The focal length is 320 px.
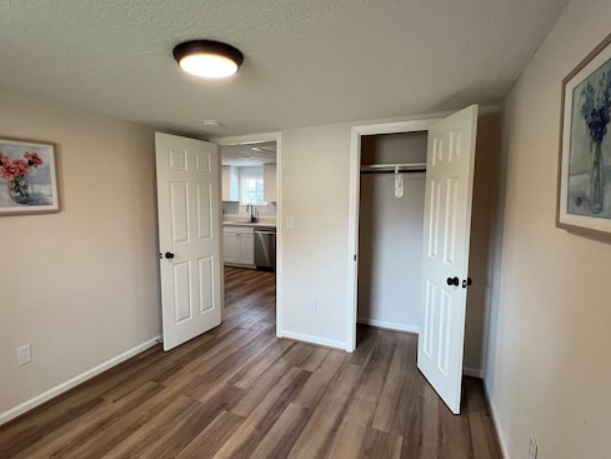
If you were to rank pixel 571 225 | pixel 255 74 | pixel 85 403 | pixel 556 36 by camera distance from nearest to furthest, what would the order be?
pixel 571 225 < pixel 556 36 < pixel 255 74 < pixel 85 403

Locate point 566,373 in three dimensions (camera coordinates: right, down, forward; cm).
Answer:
(84, 47, 110)

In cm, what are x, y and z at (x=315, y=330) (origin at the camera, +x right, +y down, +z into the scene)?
(8, 99, 314)

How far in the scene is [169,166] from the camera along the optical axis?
2.81 m

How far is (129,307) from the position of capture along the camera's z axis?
2715 millimetres

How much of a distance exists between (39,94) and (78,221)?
2.87 ft

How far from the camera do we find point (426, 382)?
253 cm

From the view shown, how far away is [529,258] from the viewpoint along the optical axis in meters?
1.55

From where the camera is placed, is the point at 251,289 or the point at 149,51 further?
the point at 251,289

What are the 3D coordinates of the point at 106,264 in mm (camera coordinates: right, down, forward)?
(-1630, 286, 2502)

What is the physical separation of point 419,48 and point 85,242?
251 centimetres

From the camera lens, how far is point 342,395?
2.33 meters

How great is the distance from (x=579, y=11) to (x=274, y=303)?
3838 mm

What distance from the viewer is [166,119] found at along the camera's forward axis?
102 inches

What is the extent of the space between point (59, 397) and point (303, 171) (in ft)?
8.48

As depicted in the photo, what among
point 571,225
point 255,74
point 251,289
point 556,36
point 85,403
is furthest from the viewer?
point 251,289

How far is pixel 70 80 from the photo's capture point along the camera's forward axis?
171 cm

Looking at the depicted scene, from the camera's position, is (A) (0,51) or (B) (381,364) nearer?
(A) (0,51)

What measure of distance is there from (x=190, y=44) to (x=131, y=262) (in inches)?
81.0

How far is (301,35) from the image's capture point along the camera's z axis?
1294 millimetres

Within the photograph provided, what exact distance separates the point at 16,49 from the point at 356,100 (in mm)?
1836

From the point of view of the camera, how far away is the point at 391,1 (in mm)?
1097

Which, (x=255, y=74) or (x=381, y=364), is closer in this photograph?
(x=255, y=74)
